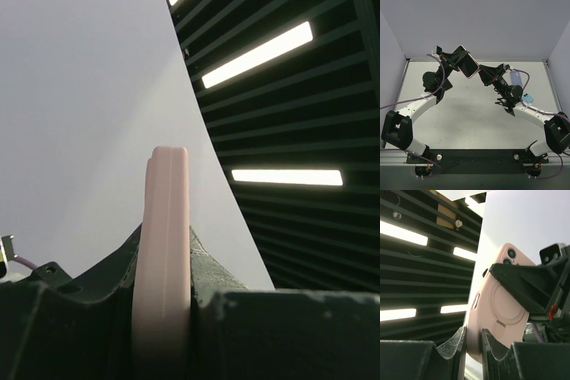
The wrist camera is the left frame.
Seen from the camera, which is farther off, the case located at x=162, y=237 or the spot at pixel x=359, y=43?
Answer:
the spot at pixel x=359, y=43
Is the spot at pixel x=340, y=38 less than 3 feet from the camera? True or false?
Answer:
false
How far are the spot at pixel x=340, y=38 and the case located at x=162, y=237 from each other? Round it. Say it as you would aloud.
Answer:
seven feet
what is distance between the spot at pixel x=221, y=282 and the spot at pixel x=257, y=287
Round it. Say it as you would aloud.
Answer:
three feet
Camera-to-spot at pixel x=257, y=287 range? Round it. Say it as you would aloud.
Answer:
three feet
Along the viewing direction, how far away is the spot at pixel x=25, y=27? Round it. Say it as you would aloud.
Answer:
two feet
